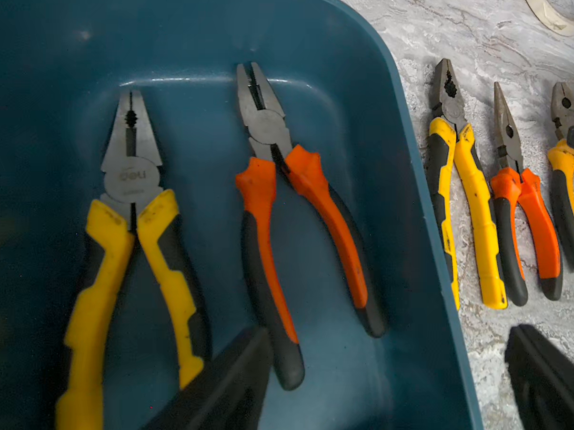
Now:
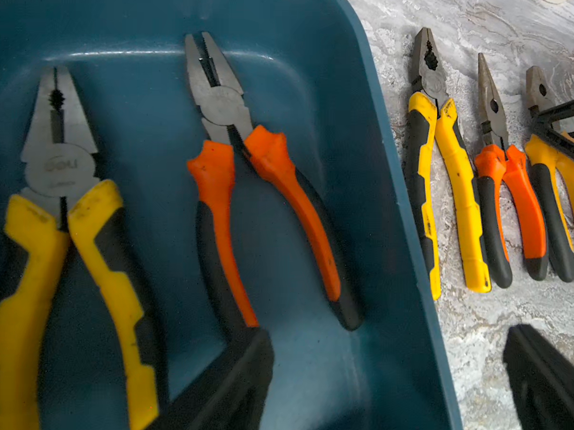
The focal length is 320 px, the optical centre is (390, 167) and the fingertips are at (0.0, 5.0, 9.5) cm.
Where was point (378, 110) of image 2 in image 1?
[406, 130]
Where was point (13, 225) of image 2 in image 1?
[93, 225]
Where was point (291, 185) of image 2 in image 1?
[324, 199]
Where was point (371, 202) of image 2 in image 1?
[398, 216]
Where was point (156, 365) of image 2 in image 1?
[204, 357]
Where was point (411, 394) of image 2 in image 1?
[435, 400]
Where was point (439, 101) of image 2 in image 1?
[458, 126]
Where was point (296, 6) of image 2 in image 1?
[331, 38]
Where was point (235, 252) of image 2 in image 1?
[274, 259]
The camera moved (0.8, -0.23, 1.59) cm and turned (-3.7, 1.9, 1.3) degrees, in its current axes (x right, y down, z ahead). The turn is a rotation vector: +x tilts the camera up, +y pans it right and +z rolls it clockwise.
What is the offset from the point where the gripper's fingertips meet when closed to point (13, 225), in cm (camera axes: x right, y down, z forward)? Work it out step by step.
In image 1: (93, 225)
Lens distortion: small
Without the rotation = (93, 225) rotated by (3.7, -1.9, -1.3) degrees = (77, 212)
Shift in x = 77 - 13 = 64 px
Pixels from centre = 77 - 390 = -313 px
Depth = (focal length * move right - pixels from centre * move ahead) / shift = (320 * 0.8 - (-313) * 1.59) / 64 = (256 - (-497.67)) / 64 = 753.67 / 64 = 11.8 cm
Right of the camera ≈ -14.0 cm
Down from the camera ≈ 2.0 cm
From the fingertips = (right, down, depth) - fingertips = (-14.0, 2.0, 11.8) - (0.0, 5.0, 9.5) = (-14.0, -3.0, 2.3) cm
Between the fingers? no
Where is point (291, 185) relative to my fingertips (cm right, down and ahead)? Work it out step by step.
In image 1: (324, 199)
Lens distortion: small
Without the rotation = (324, 199) rotated by (3.7, -1.9, -1.3) degrees = (314, 180)
Shift in x = 314 - 291 = 23 px
Pixels from centre = 314 - 390 = -76 px
Depth = (focal length * move right - pixels from centre * move ahead) / shift = (320 * 0.8 - (-76) * 1.59) / 23 = (256 - (-120.84)) / 23 = 376.84 / 23 = 16.4 cm
Right of the camera = (x - centre x) * depth / focal length = (291 - 390) * 16.4 / 320 = -5.1 cm
Down from the camera = (y - centre y) * depth / focal length = (185 - 167) * 16.4 / 320 = 0.9 cm
From the fingertips = (right, down, depth) - fingertips = (-5.1, 0.9, 16.4) - (0.0, 5.0, 9.5) = (-5.1, -4.1, 6.9) cm
Between the fingers? no
